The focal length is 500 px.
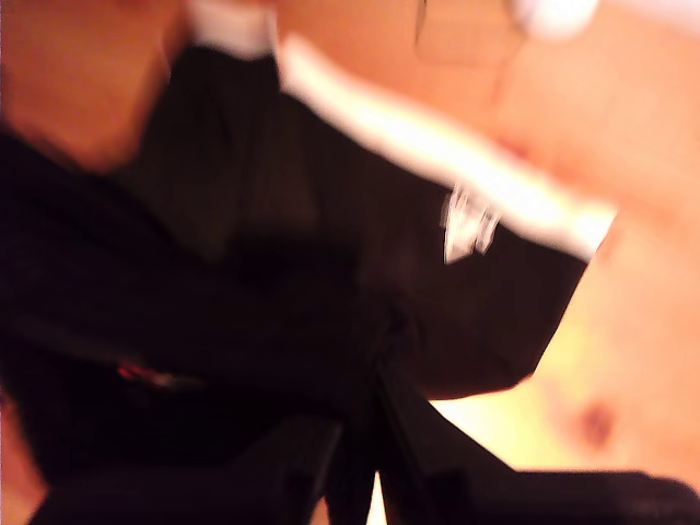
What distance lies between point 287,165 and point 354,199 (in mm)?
70

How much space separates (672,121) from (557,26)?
0.142 m

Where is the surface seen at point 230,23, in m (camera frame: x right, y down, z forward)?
(-0.125, -0.237, 0.495)

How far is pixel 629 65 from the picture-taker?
481mm

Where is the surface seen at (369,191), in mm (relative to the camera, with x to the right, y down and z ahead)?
(12, -64, 450)

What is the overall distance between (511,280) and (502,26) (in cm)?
25.7

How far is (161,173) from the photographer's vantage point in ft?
1.498

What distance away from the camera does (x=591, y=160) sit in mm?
456

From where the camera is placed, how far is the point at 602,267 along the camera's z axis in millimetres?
430

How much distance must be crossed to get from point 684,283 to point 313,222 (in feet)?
1.058

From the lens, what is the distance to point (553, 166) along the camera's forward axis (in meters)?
0.455

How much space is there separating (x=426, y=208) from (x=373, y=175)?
2.24 inches

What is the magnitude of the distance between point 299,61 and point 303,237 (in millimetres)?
179

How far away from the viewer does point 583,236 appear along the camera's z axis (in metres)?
0.437

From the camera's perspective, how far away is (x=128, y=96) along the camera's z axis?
1.562 ft

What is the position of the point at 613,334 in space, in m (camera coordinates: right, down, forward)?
(0.212, 0.060, 0.415)

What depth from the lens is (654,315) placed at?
0.419 meters

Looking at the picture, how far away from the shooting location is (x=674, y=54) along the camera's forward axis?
484 mm
